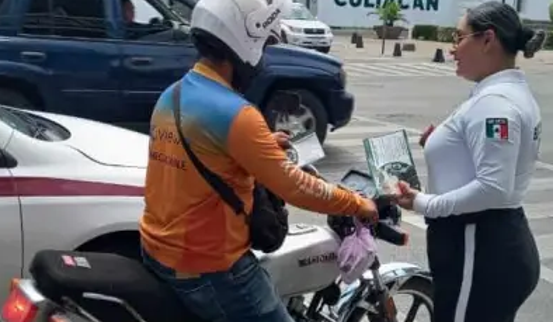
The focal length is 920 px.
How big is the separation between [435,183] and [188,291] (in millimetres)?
912

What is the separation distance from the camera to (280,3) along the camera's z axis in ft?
9.77

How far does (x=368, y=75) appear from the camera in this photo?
23.7 meters

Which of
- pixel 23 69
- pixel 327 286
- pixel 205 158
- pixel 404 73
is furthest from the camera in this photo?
pixel 404 73

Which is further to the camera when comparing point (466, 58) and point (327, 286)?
point (327, 286)

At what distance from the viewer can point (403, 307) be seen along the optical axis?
14.1 ft

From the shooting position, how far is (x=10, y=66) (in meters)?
8.82

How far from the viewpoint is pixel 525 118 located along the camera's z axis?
2.97m

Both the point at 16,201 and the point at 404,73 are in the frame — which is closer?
the point at 16,201

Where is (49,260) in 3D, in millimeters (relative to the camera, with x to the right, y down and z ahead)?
(-768, 338, 3112)

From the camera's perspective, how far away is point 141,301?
314 centimetres

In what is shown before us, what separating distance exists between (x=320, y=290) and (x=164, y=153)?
3.58ft

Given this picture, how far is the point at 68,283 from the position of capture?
9.94 ft

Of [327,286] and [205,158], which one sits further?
[327,286]

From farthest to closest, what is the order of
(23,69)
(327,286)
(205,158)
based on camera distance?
(23,69)
(327,286)
(205,158)

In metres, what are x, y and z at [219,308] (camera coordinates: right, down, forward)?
(-0.19, 0.50, 3.12)

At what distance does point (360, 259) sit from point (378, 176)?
45cm

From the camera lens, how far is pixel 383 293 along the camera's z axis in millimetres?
3911

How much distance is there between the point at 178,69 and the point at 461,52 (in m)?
6.88

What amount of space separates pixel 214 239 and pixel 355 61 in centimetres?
2590

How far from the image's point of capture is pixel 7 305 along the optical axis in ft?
10.3

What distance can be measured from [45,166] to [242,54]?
135 centimetres

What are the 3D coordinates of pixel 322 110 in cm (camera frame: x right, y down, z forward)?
(51, -57, 1037)
